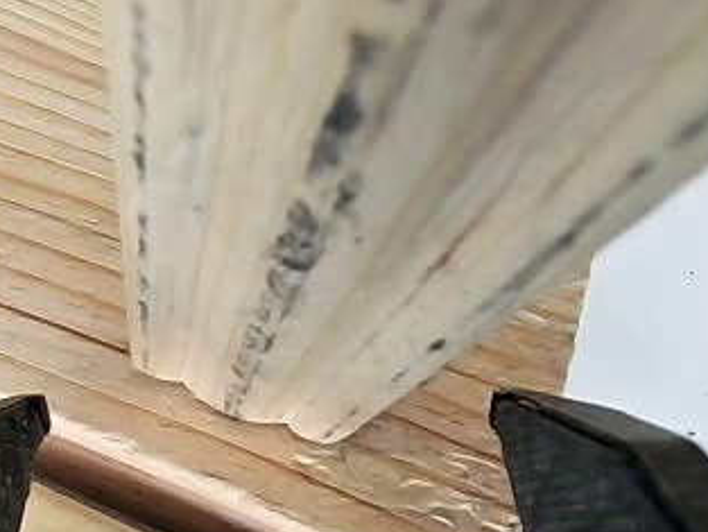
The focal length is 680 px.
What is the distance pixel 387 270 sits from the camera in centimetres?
7.3

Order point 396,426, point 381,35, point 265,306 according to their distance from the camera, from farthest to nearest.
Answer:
point 396,426 > point 265,306 > point 381,35

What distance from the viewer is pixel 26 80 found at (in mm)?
158

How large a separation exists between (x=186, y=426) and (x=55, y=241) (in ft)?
0.162

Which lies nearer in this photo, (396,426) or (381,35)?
(381,35)

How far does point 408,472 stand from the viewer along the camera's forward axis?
11.3 cm

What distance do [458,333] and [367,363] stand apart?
0.041ft

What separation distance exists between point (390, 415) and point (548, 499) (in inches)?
1.55

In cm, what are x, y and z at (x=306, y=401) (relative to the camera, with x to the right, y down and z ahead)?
(-0.7, 2.0, 10.2)

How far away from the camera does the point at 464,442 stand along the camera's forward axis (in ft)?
0.388

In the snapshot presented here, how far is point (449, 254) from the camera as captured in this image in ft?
0.234

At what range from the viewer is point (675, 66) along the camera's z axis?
0.180 ft

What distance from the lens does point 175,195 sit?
7.1cm

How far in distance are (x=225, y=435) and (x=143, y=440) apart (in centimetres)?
1.4

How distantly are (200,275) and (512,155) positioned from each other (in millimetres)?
38

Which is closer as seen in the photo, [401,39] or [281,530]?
[401,39]

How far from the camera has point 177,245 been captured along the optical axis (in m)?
0.078

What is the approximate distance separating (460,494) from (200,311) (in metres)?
0.054

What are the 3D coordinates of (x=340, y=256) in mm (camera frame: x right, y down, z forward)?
(-1, -1, 71)

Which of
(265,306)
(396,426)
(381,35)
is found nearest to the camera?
(381,35)

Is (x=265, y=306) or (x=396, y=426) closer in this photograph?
(x=265, y=306)

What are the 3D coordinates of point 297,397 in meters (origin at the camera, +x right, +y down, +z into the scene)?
(-0.008, 0.019, 0.100)

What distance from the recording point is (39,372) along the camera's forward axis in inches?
4.33
